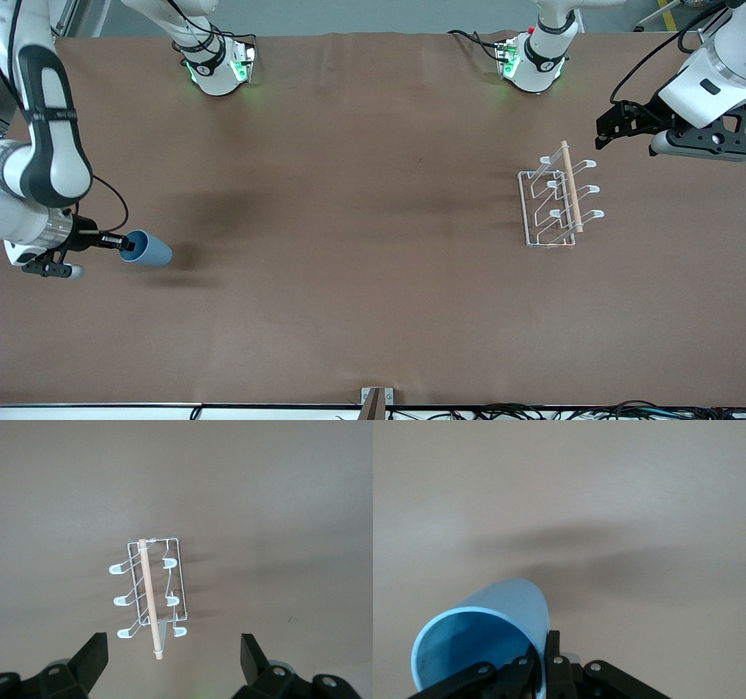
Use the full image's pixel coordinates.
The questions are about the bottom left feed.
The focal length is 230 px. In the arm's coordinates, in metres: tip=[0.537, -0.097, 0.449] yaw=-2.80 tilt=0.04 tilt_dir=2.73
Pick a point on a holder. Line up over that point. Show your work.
Holder: pixel (150, 597)
Spot straight below the gripper: (179, 565)
Error right in the image ≈ -0.056 m
Error up in the image ≈ -0.038 m
Image right, in the arm's axes = (cos(yaw), sin(yaw)) = (cos(-2.80), sin(-2.80)) = (-0.942, -0.335)
Image up, in the arm's axes = (-sin(yaw), cos(yaw)) = (0.335, -0.942)
Move = error right × image right + error up × image up = -0.056 × (-0.942, -0.335) + (-0.038) × (0.335, -0.942) = (0.040, 0.055) m
Target = tip + move = (0.537, -0.097) + (0.040, 0.055) = (0.577, -0.042) m
Distance to move = √(0.040² + 0.055²) = 0.068 m
Lined up already (within 0.02 m)? 0.068 ≥ 0.02, so no
